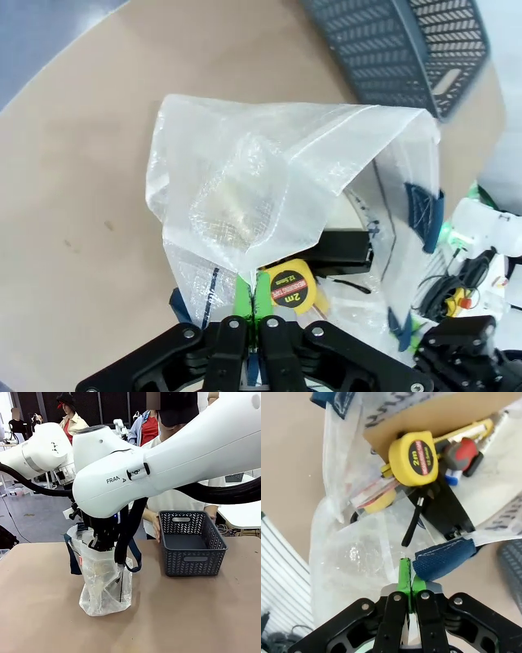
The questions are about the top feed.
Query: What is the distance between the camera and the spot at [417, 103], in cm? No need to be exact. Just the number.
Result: 29
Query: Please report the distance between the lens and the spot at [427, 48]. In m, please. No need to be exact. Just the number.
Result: 0.40
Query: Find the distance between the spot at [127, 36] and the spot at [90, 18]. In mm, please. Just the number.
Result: 917
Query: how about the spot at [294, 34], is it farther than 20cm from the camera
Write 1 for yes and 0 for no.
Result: 1
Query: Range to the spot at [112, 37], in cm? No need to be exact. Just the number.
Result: 26
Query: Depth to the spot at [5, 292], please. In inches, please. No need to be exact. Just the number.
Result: 11
